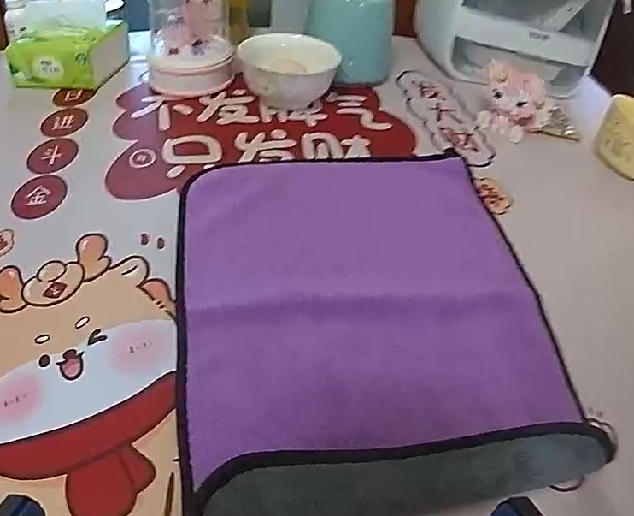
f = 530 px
Question: Estimate the camera's range to the teal canister at (355,30). Tell me briefly.
Answer: 23 inches from the camera.

Question: Estimate the camera's range to the tissue box at (65,56). Tell me briefly.
Answer: 22 inches from the camera.

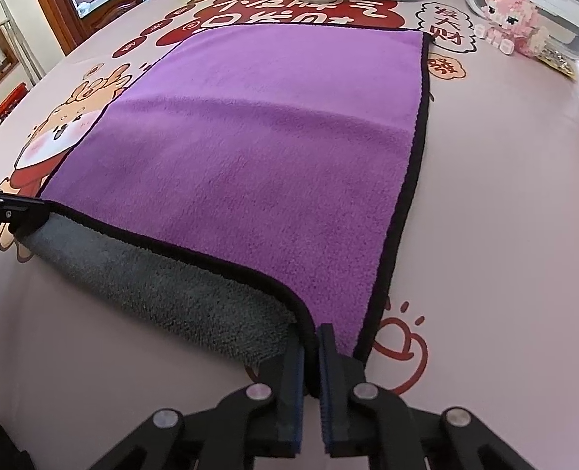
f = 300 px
Question: Estimate the camera's range to the surface at (79,203). Tell me briefly.
Answer: 7 inches from the camera.

Question: Estimate the camera's range to the surface at (428,344). Tell me briefly.
Answer: 5 inches from the camera.

